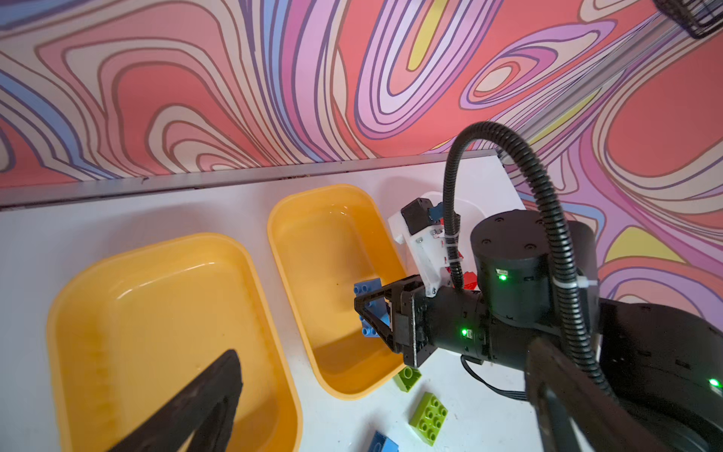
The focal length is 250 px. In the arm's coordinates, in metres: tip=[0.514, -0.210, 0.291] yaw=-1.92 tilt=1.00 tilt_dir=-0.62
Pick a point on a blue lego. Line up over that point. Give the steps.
Blue lego: at (377, 309)
Where the gripper would land: (284, 366)
Gap right in the image: about 0.101 m
Gap up in the image: about 0.057 m
Image right, in the arm's axes = (cos(yaw), sin(yaw)) = (cos(-1.92), sin(-1.92)) = (-0.342, -0.940)
Image up, in the arm's axes = (-sin(yaw), cos(yaw)) = (0.940, -0.342)
Move = gap right * image right + gap up * image up = 0.101 * (-0.342, -0.940) + 0.057 * (0.940, -0.342) = (0.019, -0.114) m
Goal = tip + move = (0.514, -0.210) + (0.019, -0.114) = (0.533, -0.324) m
Length of the move = sqrt(0.019^2 + (-0.114)^2) = 0.116 m
Already lined up (within 0.02 m)? 0.116 >= 0.02, so no
